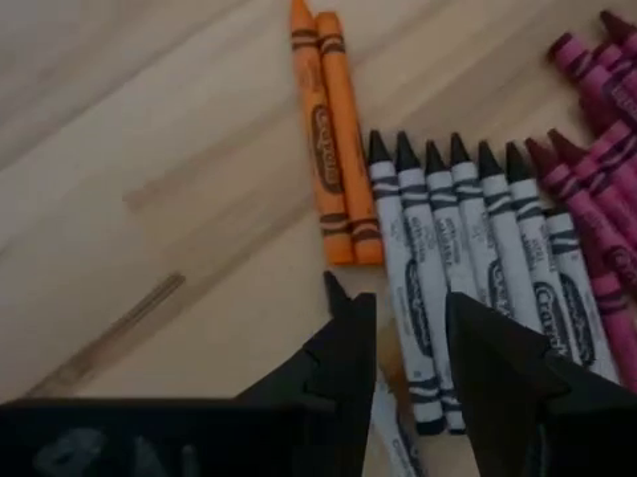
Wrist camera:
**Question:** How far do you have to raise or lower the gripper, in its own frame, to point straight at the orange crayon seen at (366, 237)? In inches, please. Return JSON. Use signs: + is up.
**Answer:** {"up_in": 0.5}

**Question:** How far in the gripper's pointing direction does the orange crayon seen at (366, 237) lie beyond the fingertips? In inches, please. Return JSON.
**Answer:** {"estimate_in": 1.0}

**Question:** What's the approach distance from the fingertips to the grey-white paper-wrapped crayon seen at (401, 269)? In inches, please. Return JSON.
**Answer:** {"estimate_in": 0.9}

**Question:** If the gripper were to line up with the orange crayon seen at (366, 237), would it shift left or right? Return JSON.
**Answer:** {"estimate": "left"}

